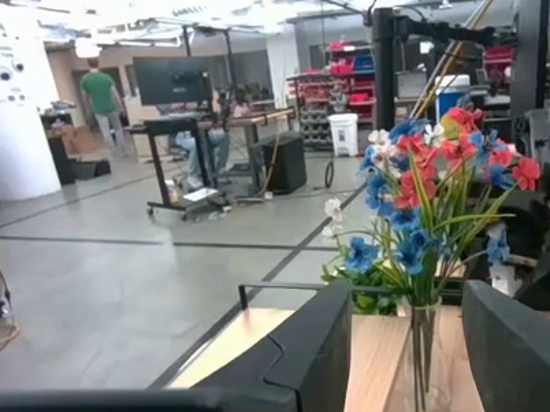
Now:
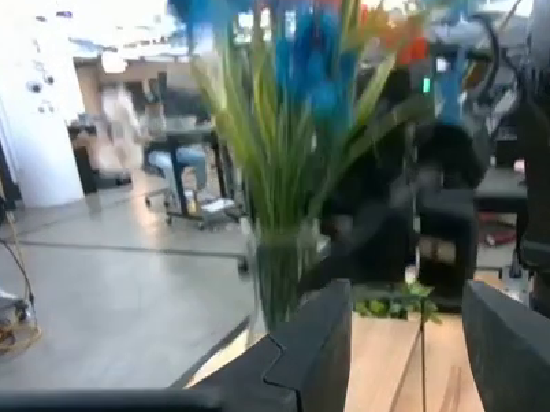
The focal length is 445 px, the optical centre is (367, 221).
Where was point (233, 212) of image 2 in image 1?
[216, 201]
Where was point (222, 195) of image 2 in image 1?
[204, 183]
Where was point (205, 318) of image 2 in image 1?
[190, 310]
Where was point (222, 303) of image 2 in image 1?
[207, 294]
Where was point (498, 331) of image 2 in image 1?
on the gripper
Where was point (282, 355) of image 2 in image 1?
on the gripper
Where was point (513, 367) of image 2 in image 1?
on the gripper
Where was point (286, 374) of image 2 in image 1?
on the gripper
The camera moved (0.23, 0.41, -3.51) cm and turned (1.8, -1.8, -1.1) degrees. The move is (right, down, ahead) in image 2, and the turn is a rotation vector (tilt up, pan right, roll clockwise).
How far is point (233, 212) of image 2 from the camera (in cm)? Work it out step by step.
In image 1: (216, 201)
Lens distortion: small
Without the rotation = (216, 201) rotated by (-1.8, 1.8, 1.1) degrees = (232, 212)
Parallax in x = 232 - 233 = -1 px, too small to triangulate
Depth by eye ≈ 440.0 cm
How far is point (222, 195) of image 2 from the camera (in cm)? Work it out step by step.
In image 1: (204, 183)
Lens distortion: small
Without the rotation = (204, 183) rotated by (-1.8, 1.8, 1.1) degrees = (221, 194)
Parallax in x = 221 - 222 = -1 px, too small to triangulate
Depth by eye ≈ 461.2 cm
